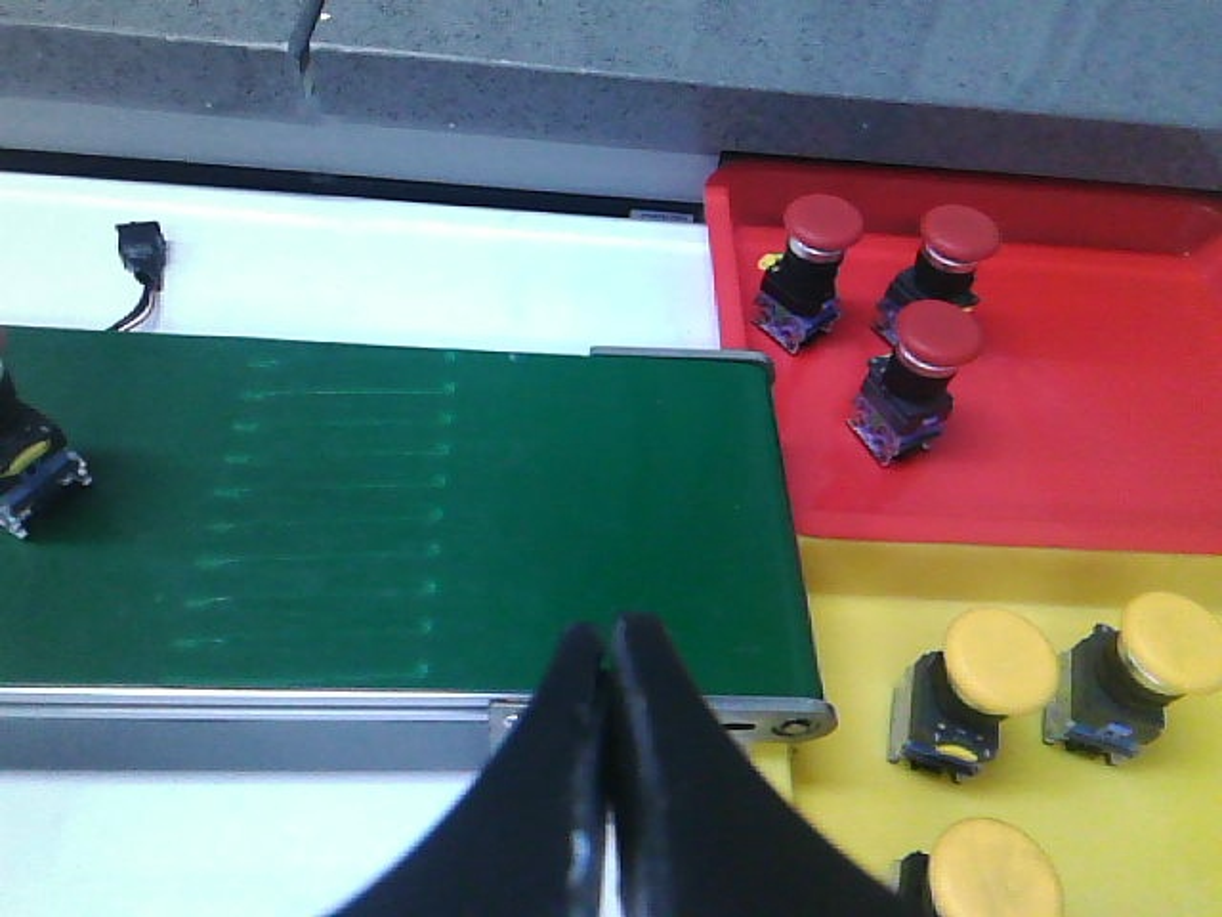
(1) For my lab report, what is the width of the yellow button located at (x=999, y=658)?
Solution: approx. 36 millimetres
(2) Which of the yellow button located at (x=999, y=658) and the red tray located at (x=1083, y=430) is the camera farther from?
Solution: the red tray
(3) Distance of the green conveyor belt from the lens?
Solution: approx. 335 millimetres
